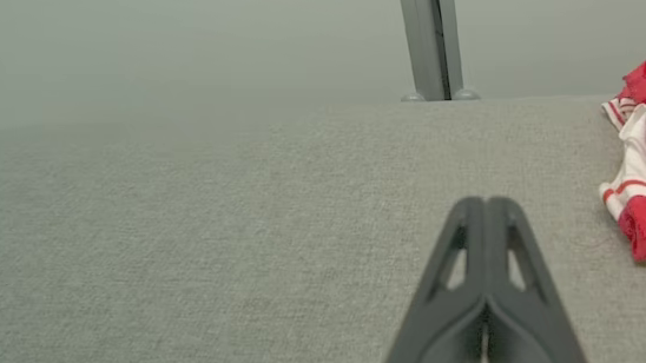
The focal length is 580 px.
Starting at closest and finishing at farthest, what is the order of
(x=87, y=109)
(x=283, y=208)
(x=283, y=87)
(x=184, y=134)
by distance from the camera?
1. (x=283, y=208)
2. (x=184, y=134)
3. (x=283, y=87)
4. (x=87, y=109)

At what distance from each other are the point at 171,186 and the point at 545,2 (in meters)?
0.479

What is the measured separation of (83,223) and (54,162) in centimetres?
12.2

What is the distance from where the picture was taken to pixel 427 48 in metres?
0.737

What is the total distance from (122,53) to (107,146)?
433 millimetres

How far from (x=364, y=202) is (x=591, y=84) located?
487mm

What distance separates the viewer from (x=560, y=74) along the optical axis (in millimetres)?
689

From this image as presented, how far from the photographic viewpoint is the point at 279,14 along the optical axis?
77.6 cm

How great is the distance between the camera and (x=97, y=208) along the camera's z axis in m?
0.397

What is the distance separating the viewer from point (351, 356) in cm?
23.8

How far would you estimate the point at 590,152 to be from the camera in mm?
327

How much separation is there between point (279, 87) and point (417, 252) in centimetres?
58.7

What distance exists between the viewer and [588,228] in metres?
0.265

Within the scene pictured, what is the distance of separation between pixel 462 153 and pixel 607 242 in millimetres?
126

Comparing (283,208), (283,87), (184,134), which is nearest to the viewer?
(283,208)

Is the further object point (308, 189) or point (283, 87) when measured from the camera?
point (283, 87)

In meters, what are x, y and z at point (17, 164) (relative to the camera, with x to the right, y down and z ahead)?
(-0.216, -0.013, 0.497)

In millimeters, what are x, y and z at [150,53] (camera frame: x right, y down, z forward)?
(-223, -173, 876)

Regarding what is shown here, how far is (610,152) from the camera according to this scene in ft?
1.059

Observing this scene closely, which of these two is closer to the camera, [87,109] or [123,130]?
[123,130]

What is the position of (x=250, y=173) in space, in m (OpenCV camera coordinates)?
(-0.043, -0.005, 0.395)

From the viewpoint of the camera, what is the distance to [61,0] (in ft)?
2.865
